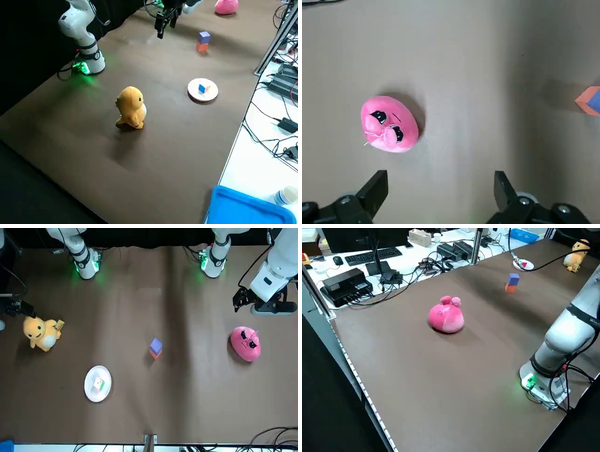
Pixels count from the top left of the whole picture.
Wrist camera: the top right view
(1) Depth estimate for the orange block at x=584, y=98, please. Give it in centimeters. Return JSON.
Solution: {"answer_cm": 52.1}
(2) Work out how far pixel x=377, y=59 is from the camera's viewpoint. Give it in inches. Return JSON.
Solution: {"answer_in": 23.6}
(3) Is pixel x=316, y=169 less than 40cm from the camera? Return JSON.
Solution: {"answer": false}
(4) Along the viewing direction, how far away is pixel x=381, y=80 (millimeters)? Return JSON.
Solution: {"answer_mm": 610}
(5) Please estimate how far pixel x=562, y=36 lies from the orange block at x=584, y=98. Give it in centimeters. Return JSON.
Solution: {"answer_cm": 19.7}
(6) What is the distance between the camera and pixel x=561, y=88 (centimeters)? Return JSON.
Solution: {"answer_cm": 55.9}
